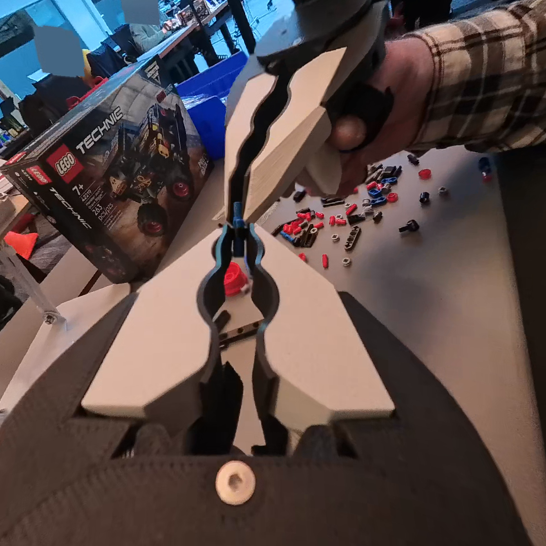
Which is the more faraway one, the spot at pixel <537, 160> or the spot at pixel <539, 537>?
spot at pixel <537, 160>
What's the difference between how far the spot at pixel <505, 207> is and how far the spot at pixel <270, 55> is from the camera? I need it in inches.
3.1
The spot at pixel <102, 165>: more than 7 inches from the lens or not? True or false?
true
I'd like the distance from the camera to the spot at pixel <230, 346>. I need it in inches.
11.4
